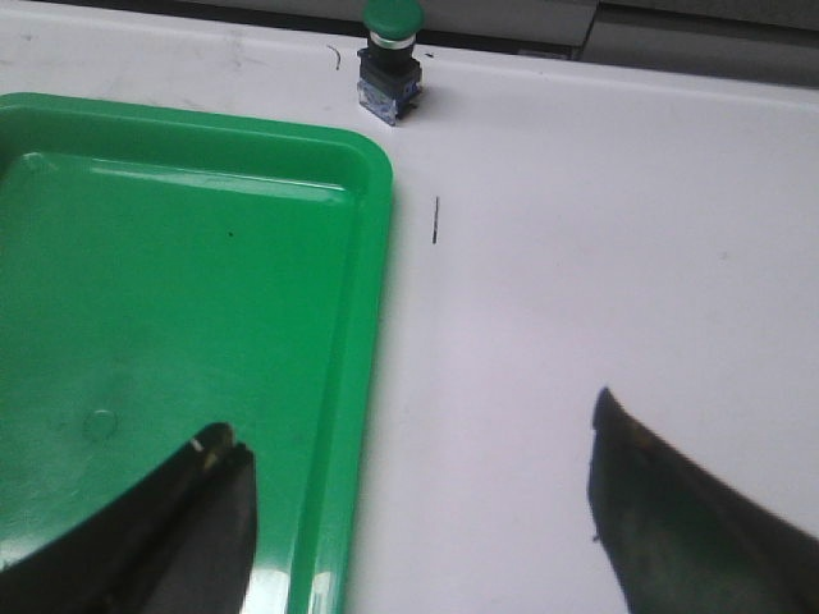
the green tray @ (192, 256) separation from fingertips (inches) = 11.4
jaw alignment to the green button (inches) = left by 0.6, up by 3.5
the green button distance along gripper axis (inches) = 12.6
